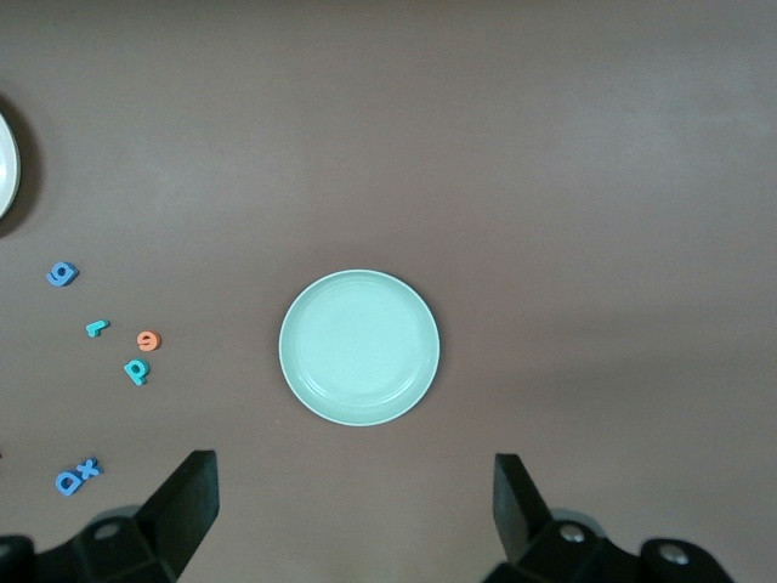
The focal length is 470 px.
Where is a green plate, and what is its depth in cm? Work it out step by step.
Position in the image: (359, 339)
Edge pixels: (279, 347), (438, 347)
Span in pixels = 438 - 279 = 159 px
Physical span ~ 19.7 cm
Distance = focal length * physical span / span in pixels = 470 * 19.7 / 159 = 58.2 cm
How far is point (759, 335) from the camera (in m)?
0.597
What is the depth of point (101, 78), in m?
0.562
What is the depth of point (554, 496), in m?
0.629
